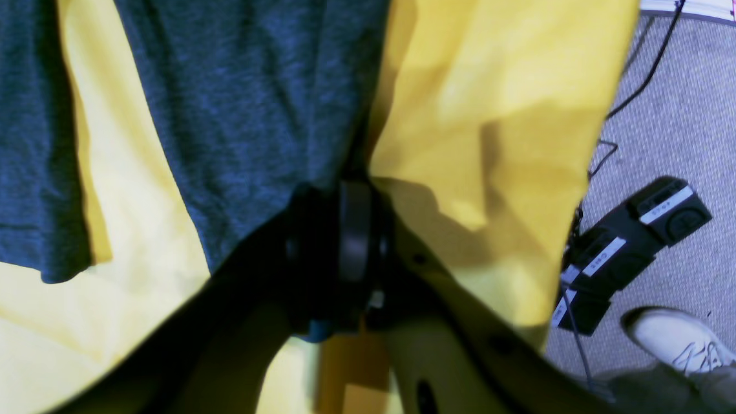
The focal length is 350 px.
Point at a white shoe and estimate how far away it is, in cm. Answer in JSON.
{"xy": [676, 340], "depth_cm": 70.3}
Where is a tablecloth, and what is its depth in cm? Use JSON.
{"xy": [481, 108], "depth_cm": 9.6}
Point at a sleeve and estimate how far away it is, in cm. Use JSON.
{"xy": [249, 108], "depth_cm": 12.0}
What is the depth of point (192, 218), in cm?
13.9
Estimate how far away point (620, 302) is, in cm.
77.2
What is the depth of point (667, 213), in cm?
67.7
